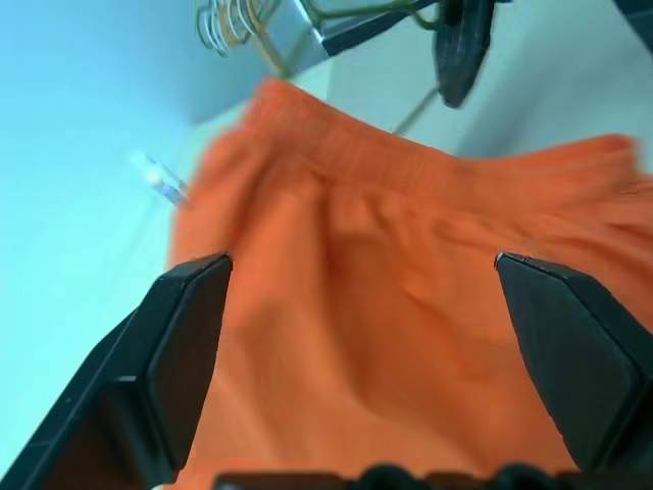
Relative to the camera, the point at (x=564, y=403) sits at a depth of 7.8 cm.
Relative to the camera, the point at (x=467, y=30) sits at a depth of 22.5 cm.
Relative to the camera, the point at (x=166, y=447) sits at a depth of 6.8 cm.
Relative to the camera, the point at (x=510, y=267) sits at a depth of 10.3 cm.
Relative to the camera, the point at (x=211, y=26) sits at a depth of 68.5 cm.
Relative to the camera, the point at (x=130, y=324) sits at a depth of 6.9 cm.
